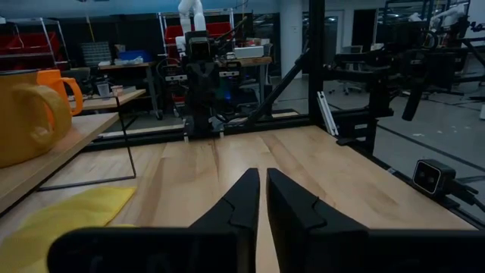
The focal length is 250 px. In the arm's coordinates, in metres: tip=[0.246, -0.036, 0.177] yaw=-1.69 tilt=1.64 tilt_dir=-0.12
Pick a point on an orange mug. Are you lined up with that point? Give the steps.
Orange mug: at (49, 79)
Where the gripper would land if lowered vertically: below the image
Offset right in the image ≈ -0.310 m
Offset up in the image ≈ 0.286 m
Image right, in the arm's axes = (cos(yaw), sin(yaw)) = (cos(-1.69), sin(-1.69)) = (-0.119, -0.993)
Image up, in the arm's axes = (-sin(yaw), cos(yaw)) = (0.993, -0.119)
Move = offset right * image right + offset up * image up = -0.310 * (-0.119, -0.993) + 0.286 * (0.993, -0.119) = (0.321, 0.274) m
New position = tip + move = (0.246, -0.036) + (0.321, 0.274) = (0.567, 0.238) m
Length of the move = sqrt(0.321^2 + 0.274^2) = 0.422 m
Lined up (within 0.02 m)? 0.422 >= 0.02, so no
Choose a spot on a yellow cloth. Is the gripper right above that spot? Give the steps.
Yellow cloth: at (93, 207)
Where the gripper would land if lowered vertically: below the image
Offset right in the image ≈ -0.288 m
Offset up in the image ≈ 0.278 m
Image right, in the arm's axes = (cos(yaw), sin(yaw)) = (cos(-1.69), sin(-1.69)) = (-0.119, -0.993)
Image up, in the arm's axes = (-sin(yaw), cos(yaw)) = (0.993, -0.119)
Move = offset right * image right + offset up * image up = -0.288 * (-0.119, -0.993) + 0.278 * (0.993, -0.119) = (0.310, 0.253) m
New position = tip + move = (0.246, -0.036) + (0.310, 0.253) = (0.556, 0.217) m
Length of the move = sqrt(0.310^2 + 0.253^2) = 0.400 m
Lined up (within 0.02 m)? 0.400 >= 0.02, so no
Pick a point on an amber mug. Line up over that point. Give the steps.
Amber mug: at (29, 137)
Where the gripper would land if lowered vertically: below the image
Offset right in the image ≈ -0.255 m
Offset up in the image ≈ 0.164 m
Image right, in the arm's axes = (cos(yaw), sin(yaw)) = (cos(-1.69), sin(-1.69)) = (-0.119, -0.993)
Image up, in the arm's axes = (-sin(yaw), cos(yaw)) = (0.993, -0.119)
Move = offset right * image right + offset up * image up = -0.255 * (-0.119, -0.993) + 0.164 * (0.993, -0.119) = (0.193, 0.234) m
New position = tip + move = (0.246, -0.036) + (0.193, 0.234) = (0.439, 0.198) m
Length of the move = sqrt(0.193^2 + 0.234^2) = 0.303 m
Lined up to begin with (within 0.02 m)? 0.303 >= 0.02, so no
